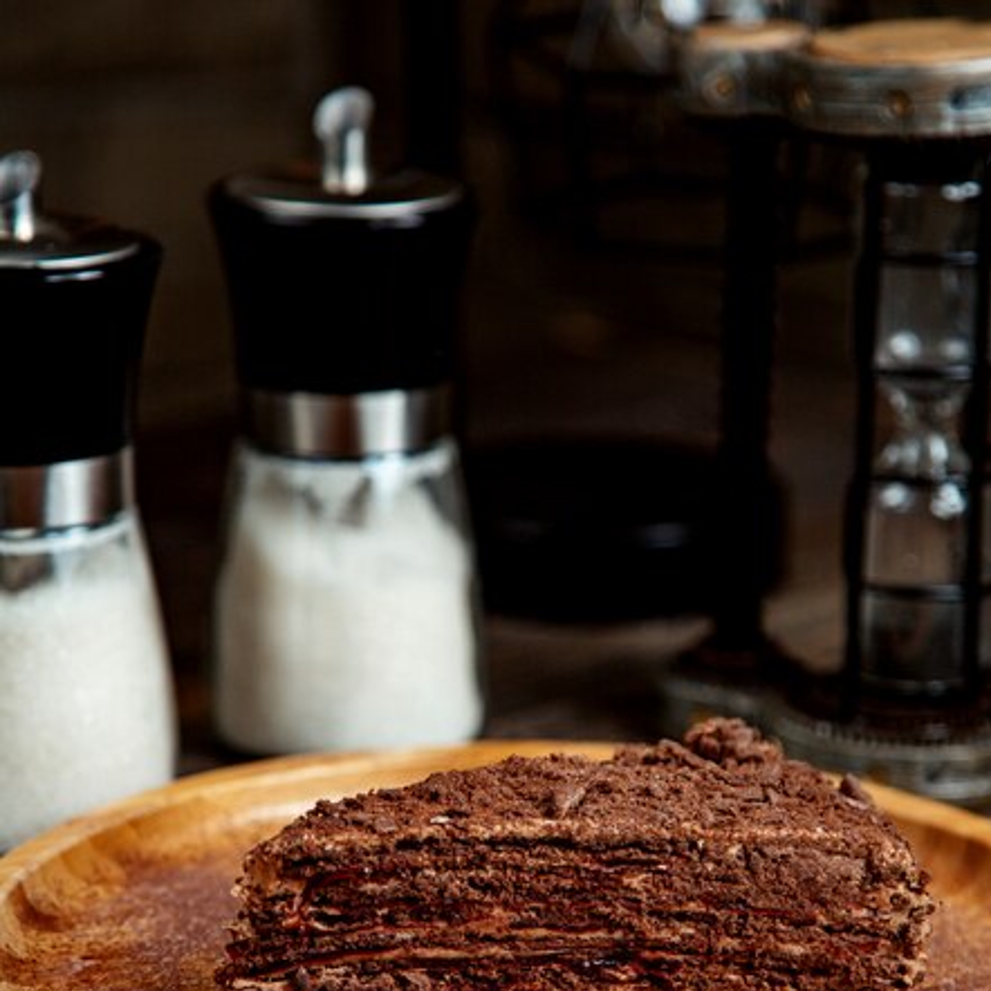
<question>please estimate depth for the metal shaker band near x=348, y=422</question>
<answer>93.0 centimetres</answer>
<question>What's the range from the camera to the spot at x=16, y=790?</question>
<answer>88.4 centimetres</answer>
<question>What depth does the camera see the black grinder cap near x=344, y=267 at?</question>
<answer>90.7 centimetres</answer>
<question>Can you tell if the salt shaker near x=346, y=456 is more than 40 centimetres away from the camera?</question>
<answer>yes</answer>
